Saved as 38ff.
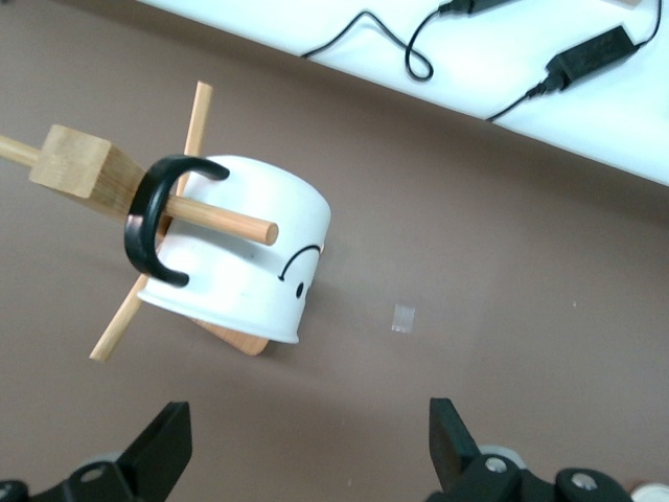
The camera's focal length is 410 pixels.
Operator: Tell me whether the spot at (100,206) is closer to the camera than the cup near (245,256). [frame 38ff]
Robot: Yes
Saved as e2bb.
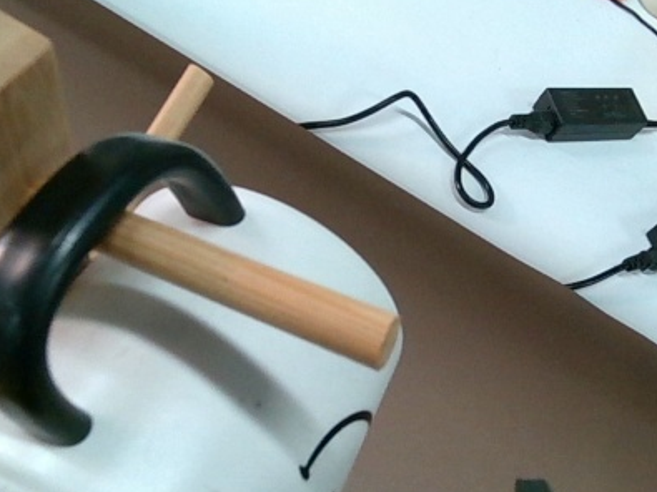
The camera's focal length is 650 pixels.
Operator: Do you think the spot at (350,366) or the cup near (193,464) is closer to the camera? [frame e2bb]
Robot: When the spot at (350,366) and the cup near (193,464) are compared by distance to the camera, the closer is the cup near (193,464).
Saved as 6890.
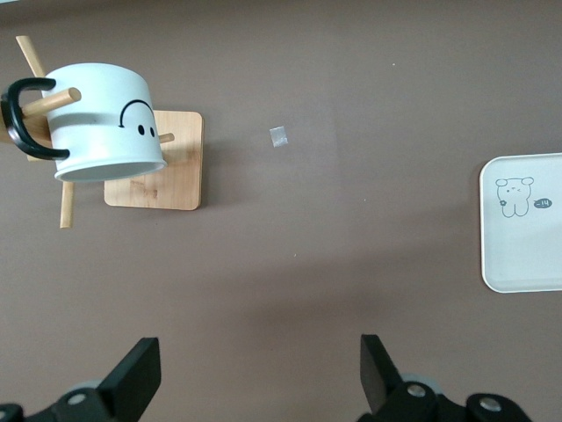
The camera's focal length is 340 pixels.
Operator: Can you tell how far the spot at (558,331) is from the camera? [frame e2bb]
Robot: The photo places the spot at (558,331) at a depth of 20 inches.
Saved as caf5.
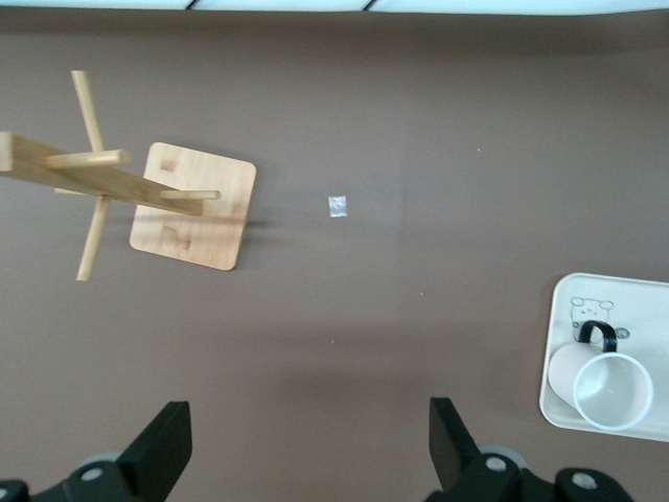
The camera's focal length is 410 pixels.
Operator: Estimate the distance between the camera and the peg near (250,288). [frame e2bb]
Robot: The z-distance from the camera to the peg near (250,288) is 4 inches.
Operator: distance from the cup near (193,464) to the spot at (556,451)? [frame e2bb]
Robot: Going straight from the cup near (193,464) to the spot at (556,451) covers 16 inches.
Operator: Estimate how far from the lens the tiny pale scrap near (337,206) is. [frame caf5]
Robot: The tiny pale scrap near (337,206) has a depth from the camera of 23 inches.
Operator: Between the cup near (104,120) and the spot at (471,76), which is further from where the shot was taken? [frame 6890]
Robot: Of the pair the spot at (471,76) and the cup near (104,120), the one farther out is the spot at (471,76).
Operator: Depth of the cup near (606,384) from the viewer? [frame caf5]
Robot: The cup near (606,384) appears at a camera distance of 22 inches.
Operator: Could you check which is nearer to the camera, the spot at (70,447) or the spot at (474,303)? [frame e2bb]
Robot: For the spot at (70,447) versus the spot at (474,303), closer to the camera is the spot at (70,447).
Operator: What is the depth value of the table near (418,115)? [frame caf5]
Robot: The table near (418,115) sits 23 inches from the camera.
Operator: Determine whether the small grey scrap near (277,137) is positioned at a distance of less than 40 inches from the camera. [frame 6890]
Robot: Yes
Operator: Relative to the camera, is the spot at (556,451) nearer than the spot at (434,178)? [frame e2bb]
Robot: Yes
